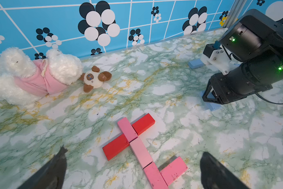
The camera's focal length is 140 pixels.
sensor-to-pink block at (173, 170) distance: 31 cm.
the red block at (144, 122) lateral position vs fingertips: Right 4 cm.
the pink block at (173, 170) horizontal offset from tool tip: Right 10 cm.
